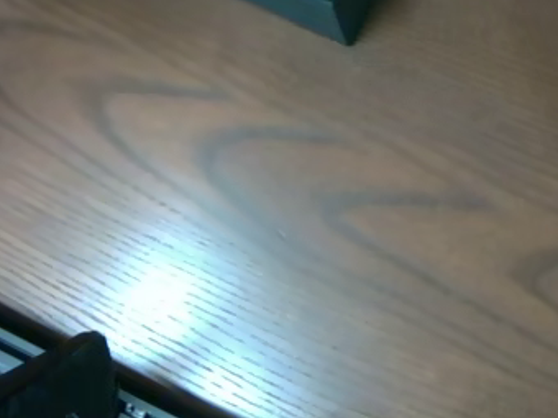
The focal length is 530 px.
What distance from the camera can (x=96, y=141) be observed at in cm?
40.7

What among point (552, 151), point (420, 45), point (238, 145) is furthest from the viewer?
point (238, 145)

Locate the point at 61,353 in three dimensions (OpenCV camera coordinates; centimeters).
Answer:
(-3.4, 2.3, 9.2)

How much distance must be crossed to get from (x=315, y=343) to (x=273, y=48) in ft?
0.680

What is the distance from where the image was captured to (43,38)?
41.8cm

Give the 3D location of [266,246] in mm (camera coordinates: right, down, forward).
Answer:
(-7, 26, 376)

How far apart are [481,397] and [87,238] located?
294 millimetres

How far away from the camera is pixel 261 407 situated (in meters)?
0.375

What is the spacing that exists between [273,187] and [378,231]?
0.259 feet

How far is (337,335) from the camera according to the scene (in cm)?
36.3

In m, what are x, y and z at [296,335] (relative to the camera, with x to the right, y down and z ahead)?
(0.013, 0.085, 0.370)

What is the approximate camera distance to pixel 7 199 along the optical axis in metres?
0.423

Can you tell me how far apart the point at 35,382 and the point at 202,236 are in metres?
0.303

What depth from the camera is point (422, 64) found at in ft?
1.155

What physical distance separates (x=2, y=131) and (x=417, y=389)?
351mm

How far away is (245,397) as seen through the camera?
1.239 feet

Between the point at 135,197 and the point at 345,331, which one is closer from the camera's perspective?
the point at 345,331

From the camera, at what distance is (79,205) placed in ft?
1.342

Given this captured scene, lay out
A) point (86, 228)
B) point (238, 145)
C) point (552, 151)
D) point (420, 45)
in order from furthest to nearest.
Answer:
point (86, 228)
point (238, 145)
point (420, 45)
point (552, 151)

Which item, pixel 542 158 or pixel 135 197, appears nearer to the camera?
pixel 542 158

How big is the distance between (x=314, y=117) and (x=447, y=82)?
0.311 feet

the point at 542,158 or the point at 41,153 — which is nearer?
the point at 542,158

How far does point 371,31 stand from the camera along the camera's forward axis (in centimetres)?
36.1
